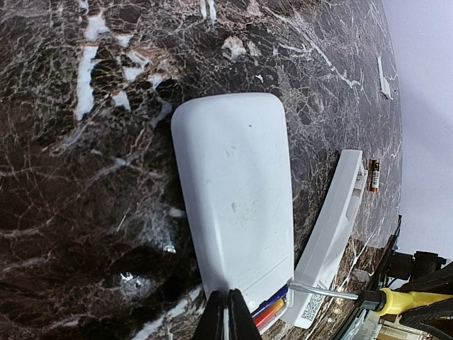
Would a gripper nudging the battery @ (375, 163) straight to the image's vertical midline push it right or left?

left

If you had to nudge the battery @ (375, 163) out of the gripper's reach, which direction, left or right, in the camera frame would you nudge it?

right

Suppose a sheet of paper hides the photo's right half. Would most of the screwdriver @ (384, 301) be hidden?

yes

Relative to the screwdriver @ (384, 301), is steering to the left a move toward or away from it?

away from

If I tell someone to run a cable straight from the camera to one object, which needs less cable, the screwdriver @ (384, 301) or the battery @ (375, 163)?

the screwdriver

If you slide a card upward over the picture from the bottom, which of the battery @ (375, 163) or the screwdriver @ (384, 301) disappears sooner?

the screwdriver

